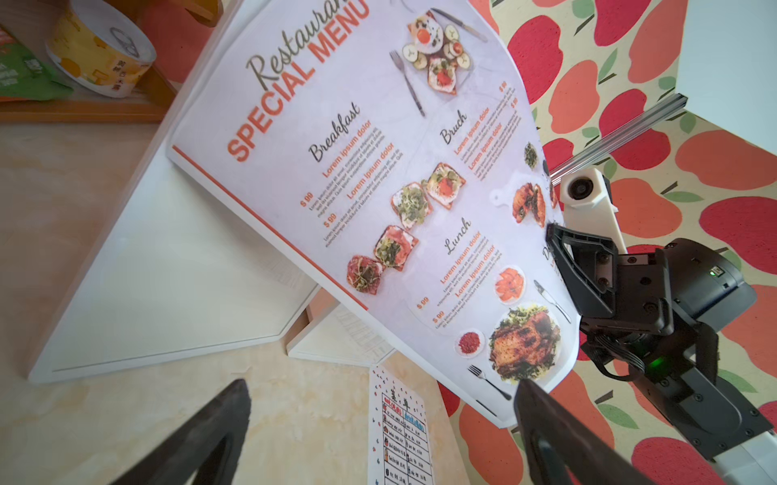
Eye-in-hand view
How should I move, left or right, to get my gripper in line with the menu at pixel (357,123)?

left

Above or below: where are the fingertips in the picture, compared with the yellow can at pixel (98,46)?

below

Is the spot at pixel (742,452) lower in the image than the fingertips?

yep

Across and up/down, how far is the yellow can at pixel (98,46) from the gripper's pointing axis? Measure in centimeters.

left: 30.2 centimeters, then up: 12.8 centimeters

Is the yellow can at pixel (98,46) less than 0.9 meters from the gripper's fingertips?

yep

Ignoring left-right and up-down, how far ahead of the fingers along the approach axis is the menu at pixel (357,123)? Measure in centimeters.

10.1 centimeters

